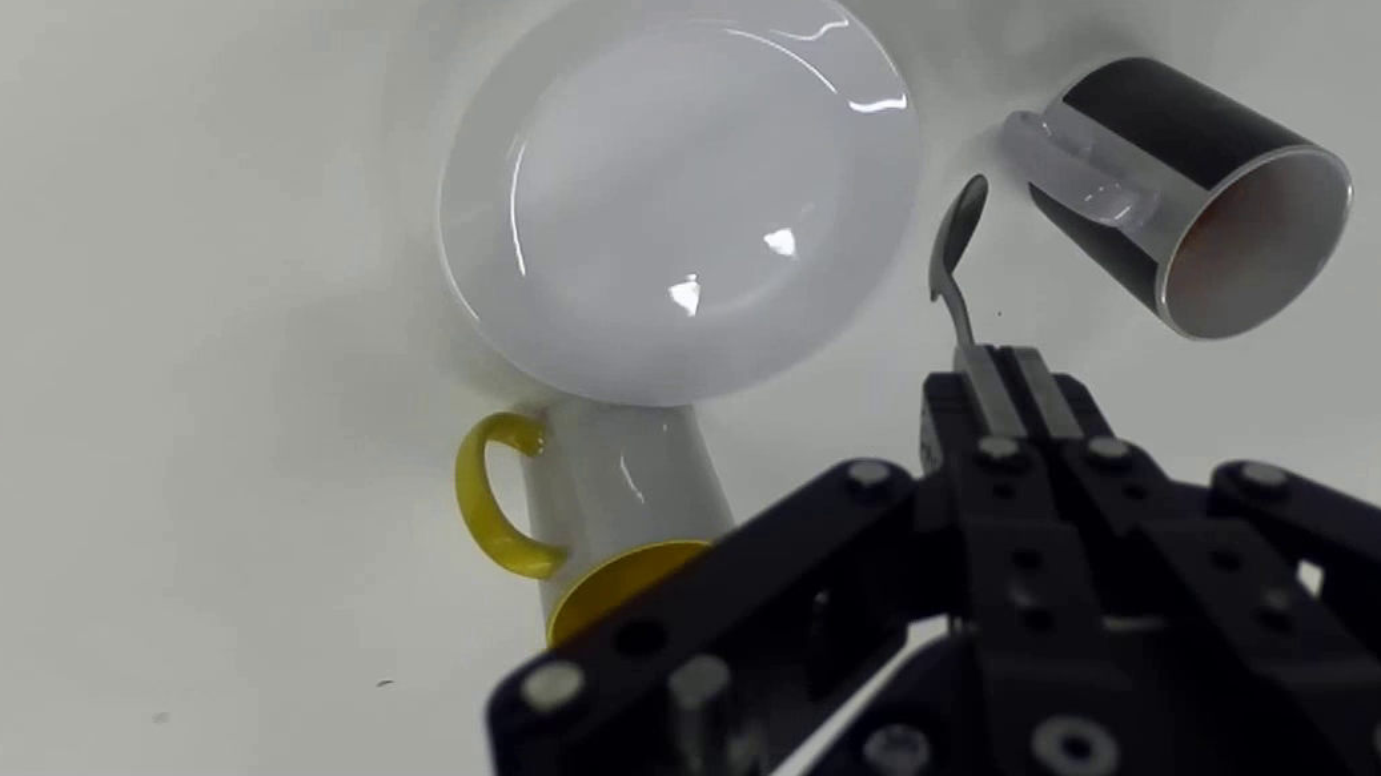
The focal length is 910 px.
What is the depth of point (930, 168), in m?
0.402
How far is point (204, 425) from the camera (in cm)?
34.9
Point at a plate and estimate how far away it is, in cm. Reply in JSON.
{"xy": [673, 204], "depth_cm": 36.4}
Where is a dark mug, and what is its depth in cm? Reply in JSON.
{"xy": [1173, 183], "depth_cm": 34.0}
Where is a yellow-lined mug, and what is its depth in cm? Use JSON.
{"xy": [626, 482], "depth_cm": 36.1}
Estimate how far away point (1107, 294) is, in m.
0.491
